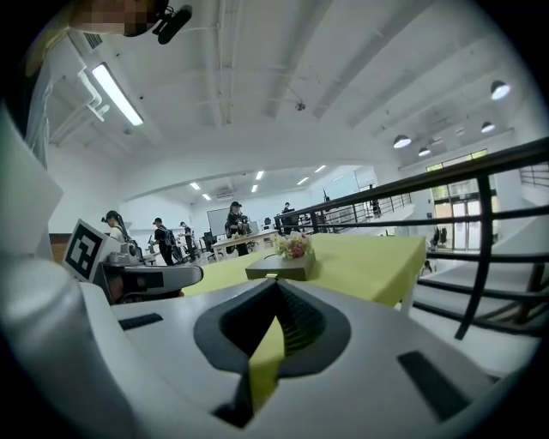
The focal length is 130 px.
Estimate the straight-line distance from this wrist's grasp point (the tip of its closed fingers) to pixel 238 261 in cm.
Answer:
74.0

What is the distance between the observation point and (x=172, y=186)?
233.5 centimetres

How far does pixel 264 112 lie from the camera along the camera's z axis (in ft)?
8.916

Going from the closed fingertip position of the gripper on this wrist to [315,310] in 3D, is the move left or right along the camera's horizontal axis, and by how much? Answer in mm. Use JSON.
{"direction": "right", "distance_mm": 29}

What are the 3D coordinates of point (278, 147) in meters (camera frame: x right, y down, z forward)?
(0.059, -1.633, 2.883)

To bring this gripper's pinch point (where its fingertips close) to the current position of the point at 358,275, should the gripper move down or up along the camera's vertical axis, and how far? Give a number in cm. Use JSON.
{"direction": "down", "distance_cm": 11.6}

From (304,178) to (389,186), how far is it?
17.768 ft

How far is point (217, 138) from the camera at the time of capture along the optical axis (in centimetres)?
252.4

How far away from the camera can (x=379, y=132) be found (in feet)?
11.133

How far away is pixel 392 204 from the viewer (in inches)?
161.06

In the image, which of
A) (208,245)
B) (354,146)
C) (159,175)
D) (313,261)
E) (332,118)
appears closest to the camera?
(313,261)

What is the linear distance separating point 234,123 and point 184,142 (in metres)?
1.245

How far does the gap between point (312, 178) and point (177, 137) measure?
5.184 m

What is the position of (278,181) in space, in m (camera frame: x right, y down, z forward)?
(0.110, -1.559, 5.652)

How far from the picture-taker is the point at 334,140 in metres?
3.360

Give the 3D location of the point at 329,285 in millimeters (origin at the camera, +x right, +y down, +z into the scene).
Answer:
(147, 188, 316)

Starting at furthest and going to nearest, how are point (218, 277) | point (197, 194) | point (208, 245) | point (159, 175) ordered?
point (197, 194) > point (208, 245) > point (159, 175) > point (218, 277)

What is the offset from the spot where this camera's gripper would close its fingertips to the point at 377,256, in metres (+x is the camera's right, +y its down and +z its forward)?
(0.364, 0.090, 0.273)

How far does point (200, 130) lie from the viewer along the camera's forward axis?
7.965ft

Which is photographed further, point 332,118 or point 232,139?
point 332,118

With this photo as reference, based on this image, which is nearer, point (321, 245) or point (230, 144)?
point (321, 245)

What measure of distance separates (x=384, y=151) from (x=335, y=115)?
2.857 metres

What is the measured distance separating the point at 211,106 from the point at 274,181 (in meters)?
3.888

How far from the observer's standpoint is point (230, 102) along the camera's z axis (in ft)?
6.428

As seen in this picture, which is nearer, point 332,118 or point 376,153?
point 332,118

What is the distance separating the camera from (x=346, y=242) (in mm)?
640

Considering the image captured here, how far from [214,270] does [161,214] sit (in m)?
5.224
